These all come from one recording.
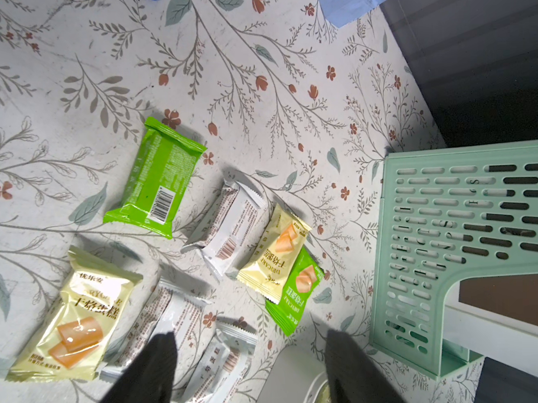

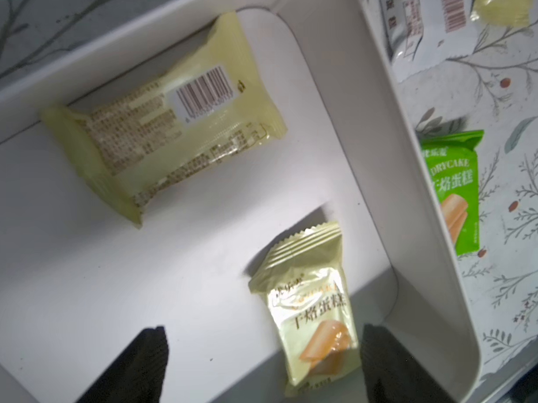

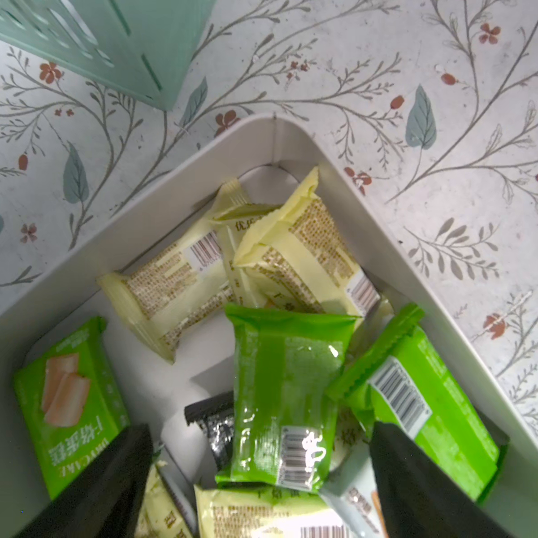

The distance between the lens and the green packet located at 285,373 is 12 cm.
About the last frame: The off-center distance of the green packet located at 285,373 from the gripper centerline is 1 cm right.
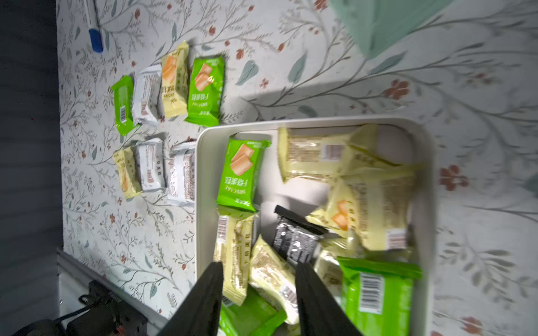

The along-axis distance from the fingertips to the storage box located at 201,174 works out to 10 cm.
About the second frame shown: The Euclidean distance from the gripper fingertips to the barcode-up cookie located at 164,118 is 8 cm.
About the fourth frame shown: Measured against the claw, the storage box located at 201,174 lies left.
